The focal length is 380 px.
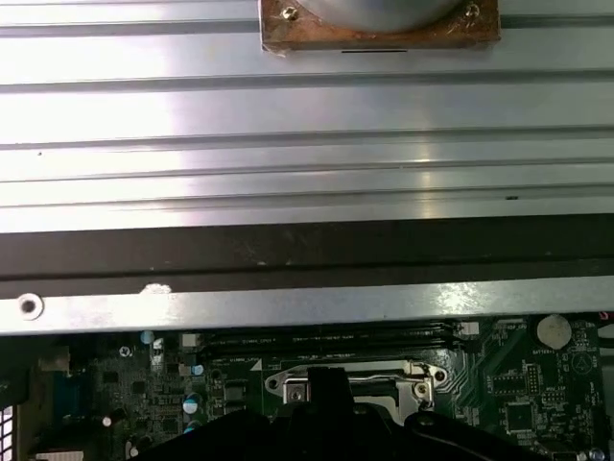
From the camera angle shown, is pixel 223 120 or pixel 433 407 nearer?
pixel 433 407

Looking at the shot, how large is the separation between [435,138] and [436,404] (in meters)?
0.167

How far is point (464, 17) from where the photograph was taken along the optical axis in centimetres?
24.9

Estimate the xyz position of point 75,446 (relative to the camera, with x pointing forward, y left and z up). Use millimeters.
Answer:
(183, 112, -103)

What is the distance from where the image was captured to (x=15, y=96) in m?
0.245

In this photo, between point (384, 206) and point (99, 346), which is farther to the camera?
point (384, 206)

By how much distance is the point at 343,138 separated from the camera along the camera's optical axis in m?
0.254

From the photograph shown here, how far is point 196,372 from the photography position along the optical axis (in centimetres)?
20.4

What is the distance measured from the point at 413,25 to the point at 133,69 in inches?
7.28

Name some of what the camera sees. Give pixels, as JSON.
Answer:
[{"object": "case wall", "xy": [307, 254]}]

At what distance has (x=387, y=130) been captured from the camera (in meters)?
0.254

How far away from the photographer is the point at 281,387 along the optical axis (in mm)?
211

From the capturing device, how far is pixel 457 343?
0.208m

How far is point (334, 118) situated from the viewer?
0.253 meters

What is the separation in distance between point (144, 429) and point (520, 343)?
21.8cm

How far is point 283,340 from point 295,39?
186 mm

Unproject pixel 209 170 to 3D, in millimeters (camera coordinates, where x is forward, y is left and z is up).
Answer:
(250, 63, 42)
